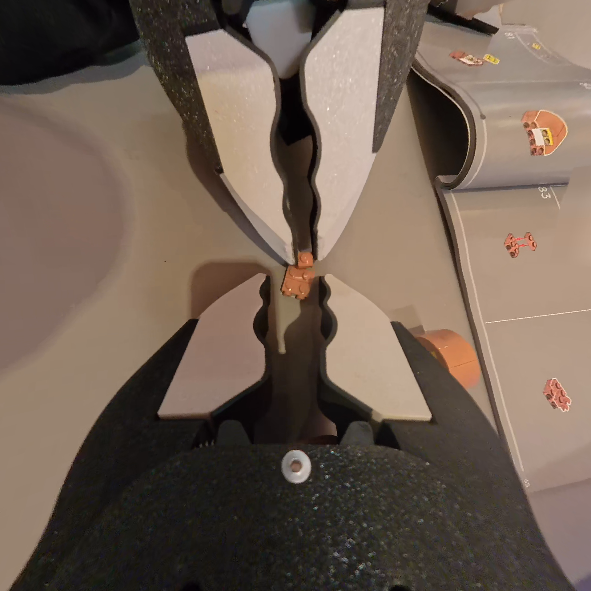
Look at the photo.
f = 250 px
Estimate the real-world distance between the spot at pixel column 532, row 20 and the spot at pixel column 150, row 86.
A: 0.783 metres
B: 0.328 metres
C: 0.507 metres
D: 1.210 metres
Answer:
B
is the spot at pixel column 407, row 33 behind the spot at pixel column 4, row 101 depth-wise
A: Yes
B: No
Answer:
B
How far does the spot at pixel column 150, row 86 lie from the point of view of this shot?
A: 0.076 metres
B: 0.052 metres
C: 0.113 metres
D: 0.166 metres
Answer:
D
Do you think the spot at pixel column 215, row 275 or the spot at pixel column 532, row 20 is closer to the camera?
A: the spot at pixel column 215, row 275
B: the spot at pixel column 532, row 20
Answer:
A
Depth estimate for the spot at pixel column 72, row 146, please.
A: 0.385 metres
B: 0.612 metres
C: 0.152 metres
D: 0.242 metres
Answer:
C
Looking at this photo, what's the depth of the spot at pixel column 45, row 62?
A: 0.090 metres
B: 0.145 metres
Answer:
B
Between the spot at pixel column 215, row 275 and the spot at pixel column 407, row 33, how far is it?
A: 0.092 metres
B: 0.066 metres
C: 0.047 metres
D: 0.129 metres
Answer:
D
Give an estimate of the distance between the spot at pixel column 4, row 101 and the spot at pixel column 45, row 62.
A: 0.038 metres
B: 0.082 metres
C: 0.176 metres
D: 0.379 metres
Answer:
A
